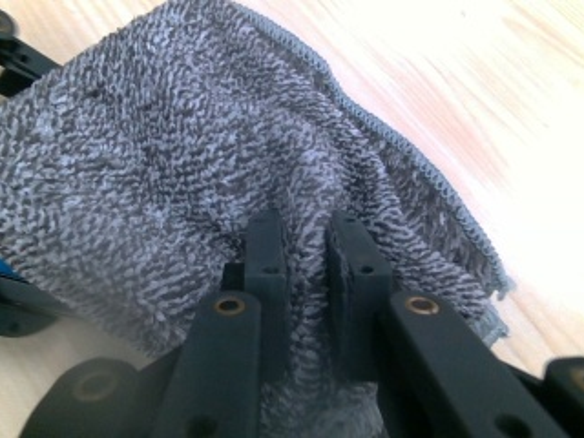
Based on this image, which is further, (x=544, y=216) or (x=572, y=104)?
(x=572, y=104)

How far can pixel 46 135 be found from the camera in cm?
8.7

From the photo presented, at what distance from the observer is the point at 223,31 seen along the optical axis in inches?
4.61

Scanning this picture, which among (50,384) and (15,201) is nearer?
(15,201)

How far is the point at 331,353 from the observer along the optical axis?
0.278 feet

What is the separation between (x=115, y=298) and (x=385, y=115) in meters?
0.145

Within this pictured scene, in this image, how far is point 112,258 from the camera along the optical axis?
85 mm

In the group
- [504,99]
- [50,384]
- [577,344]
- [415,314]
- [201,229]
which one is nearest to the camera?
[415,314]

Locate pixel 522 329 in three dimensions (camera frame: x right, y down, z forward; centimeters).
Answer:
(9.2, 4.4, 16.4)

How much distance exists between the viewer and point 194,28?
4.40 inches

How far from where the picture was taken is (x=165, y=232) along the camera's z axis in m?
0.091

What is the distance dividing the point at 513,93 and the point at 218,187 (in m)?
0.177

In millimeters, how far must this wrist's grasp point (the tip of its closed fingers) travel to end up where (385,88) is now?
112

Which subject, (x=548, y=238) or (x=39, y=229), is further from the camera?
(x=548, y=238)

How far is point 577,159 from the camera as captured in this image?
0.655ft

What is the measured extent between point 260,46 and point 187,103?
0.112ft

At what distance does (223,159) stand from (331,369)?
55mm

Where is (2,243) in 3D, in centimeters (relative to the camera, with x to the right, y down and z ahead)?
(-6.2, 0.5, 8.0)

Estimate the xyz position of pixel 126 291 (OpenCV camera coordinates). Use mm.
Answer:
(-36, 16, 85)

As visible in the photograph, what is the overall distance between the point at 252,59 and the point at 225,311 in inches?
3.18

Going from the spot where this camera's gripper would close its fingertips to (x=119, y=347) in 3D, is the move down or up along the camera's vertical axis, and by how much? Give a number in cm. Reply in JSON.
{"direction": "down", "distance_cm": 3.5}

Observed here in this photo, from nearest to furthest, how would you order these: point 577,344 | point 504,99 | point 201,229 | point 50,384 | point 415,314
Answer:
1. point 415,314
2. point 201,229
3. point 50,384
4. point 577,344
5. point 504,99

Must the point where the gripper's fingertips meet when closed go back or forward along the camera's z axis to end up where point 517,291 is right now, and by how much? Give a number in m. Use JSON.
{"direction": "forward", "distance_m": 0.057}

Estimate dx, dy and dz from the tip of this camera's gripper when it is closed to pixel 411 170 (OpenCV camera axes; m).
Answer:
(0.034, -0.021, 0.007)

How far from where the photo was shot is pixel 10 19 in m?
0.116

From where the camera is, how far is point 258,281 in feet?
0.236
